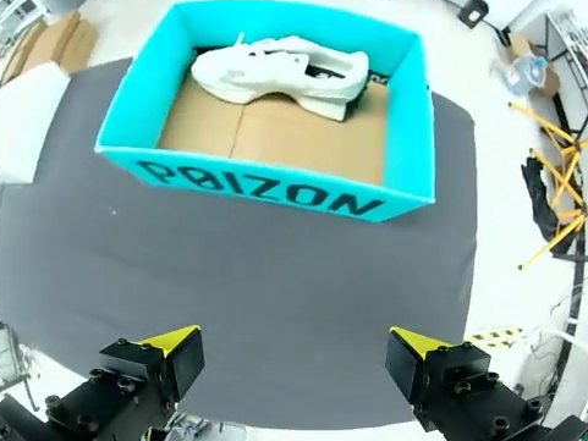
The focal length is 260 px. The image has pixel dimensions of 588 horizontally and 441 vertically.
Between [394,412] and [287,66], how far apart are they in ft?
2.07

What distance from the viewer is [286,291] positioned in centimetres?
38.9

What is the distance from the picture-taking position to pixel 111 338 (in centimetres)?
35.5

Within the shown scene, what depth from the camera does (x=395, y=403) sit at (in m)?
0.38

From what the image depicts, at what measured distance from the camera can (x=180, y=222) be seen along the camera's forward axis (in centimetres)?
39.2

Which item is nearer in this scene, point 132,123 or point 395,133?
point 132,123

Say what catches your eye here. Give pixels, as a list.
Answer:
- teal box (271, 191)

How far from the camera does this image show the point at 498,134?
4.455 ft

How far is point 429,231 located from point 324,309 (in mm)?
232

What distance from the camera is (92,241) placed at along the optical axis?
0.38 metres

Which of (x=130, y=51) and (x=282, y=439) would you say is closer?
(x=282, y=439)

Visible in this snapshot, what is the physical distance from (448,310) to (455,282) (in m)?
0.06

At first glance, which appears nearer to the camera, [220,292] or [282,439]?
[220,292]

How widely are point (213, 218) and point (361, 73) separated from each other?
315 mm

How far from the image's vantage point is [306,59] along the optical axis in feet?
1.13

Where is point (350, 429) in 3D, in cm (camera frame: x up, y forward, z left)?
(-39.3, 36.3, -10.7)

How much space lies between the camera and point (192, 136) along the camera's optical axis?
404 millimetres

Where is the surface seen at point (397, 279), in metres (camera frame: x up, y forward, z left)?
(-0.097, 0.403, -0.175)
